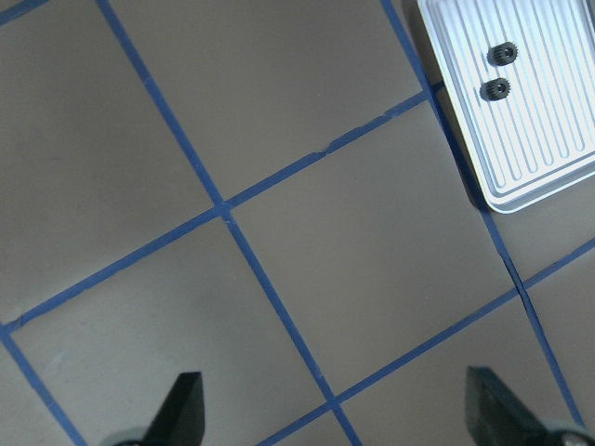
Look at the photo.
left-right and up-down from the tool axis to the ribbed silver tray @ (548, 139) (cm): 25.5 to the right / 11.3 up
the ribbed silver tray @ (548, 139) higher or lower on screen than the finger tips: higher
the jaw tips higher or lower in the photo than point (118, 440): higher
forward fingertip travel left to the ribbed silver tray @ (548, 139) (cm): 31.8
